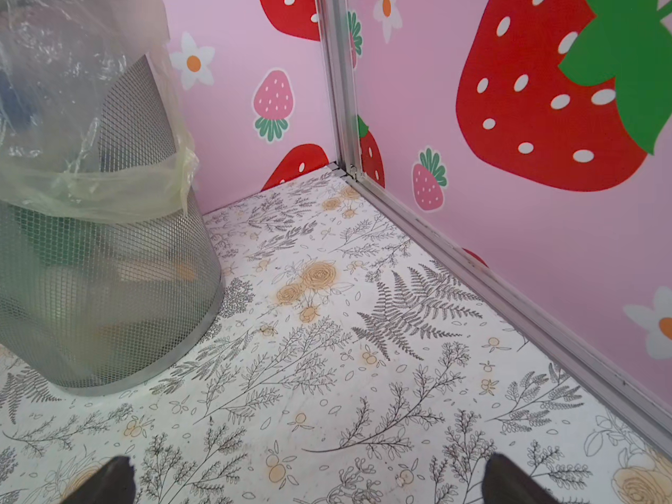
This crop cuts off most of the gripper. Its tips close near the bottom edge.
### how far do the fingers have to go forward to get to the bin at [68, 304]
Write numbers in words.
seventeen centimetres

